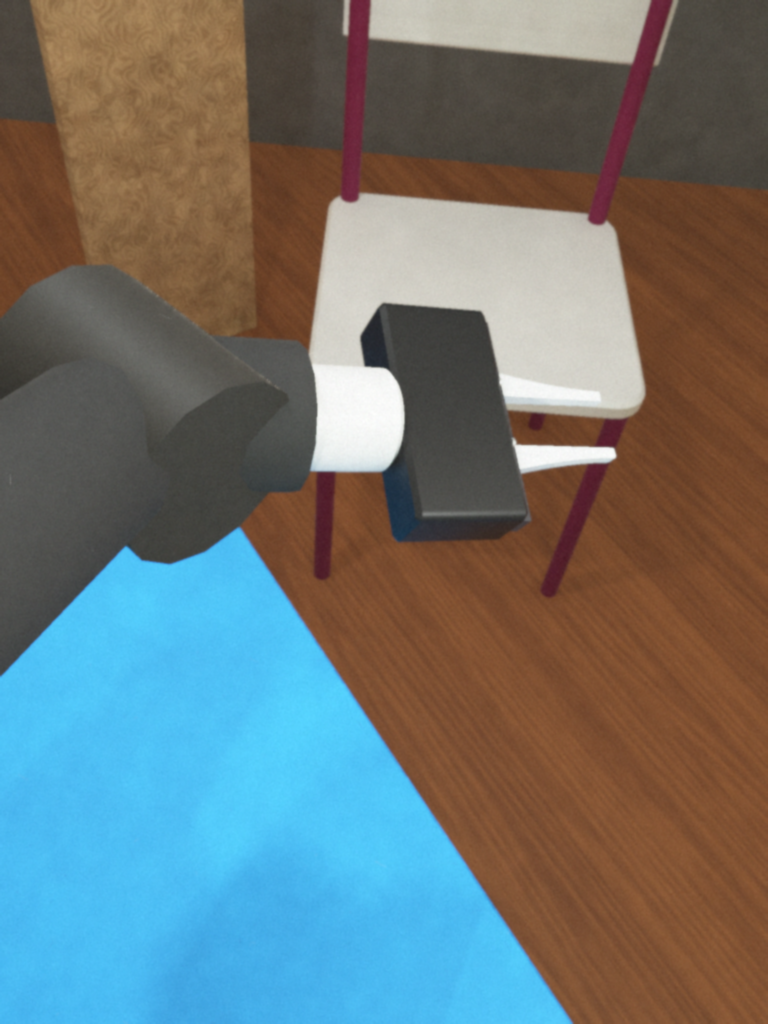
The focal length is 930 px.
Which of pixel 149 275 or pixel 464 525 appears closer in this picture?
pixel 464 525

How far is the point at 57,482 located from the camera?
0.300 metres

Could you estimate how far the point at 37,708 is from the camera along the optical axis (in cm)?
65.0

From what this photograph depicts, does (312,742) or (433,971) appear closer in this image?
(433,971)

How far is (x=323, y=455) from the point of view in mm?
421

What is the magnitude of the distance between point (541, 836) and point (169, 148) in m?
1.203

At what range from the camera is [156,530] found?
1.241ft

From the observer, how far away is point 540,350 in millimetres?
1230

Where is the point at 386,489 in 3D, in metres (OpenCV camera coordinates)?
(0.001, -0.011, 0.451)

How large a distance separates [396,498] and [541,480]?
1293 millimetres

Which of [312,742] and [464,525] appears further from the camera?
[312,742]

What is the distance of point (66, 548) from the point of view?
297mm

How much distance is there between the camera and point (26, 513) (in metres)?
0.285

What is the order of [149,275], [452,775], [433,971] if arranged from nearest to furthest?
[433,971]
[452,775]
[149,275]

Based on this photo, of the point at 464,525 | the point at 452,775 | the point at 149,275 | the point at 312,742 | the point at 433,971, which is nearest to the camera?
the point at 464,525

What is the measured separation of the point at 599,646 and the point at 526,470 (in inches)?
42.64

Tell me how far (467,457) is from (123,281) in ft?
0.570

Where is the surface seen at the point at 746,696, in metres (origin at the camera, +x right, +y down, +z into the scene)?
(0.570, 0.290, 1.457)

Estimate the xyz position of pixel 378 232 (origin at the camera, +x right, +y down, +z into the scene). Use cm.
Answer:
(-0.8, -41.1, 136.2)

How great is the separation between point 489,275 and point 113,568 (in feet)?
2.602

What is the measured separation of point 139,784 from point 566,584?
1.053 meters

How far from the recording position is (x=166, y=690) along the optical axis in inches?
26.23

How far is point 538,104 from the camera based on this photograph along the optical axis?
7.246 ft
